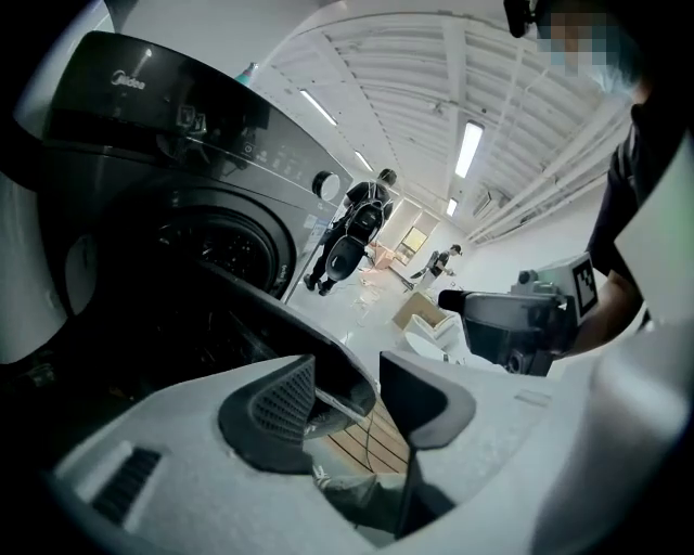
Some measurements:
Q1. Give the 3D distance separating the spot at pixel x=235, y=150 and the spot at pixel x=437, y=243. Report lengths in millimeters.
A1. about 6178mm

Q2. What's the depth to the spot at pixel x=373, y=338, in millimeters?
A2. about 1940mm

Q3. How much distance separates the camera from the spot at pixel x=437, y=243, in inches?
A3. about 208.4in

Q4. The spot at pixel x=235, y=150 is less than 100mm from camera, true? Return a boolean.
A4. false

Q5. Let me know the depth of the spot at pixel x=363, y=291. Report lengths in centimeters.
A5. about 297.6cm

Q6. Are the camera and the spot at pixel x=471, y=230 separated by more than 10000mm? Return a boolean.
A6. false

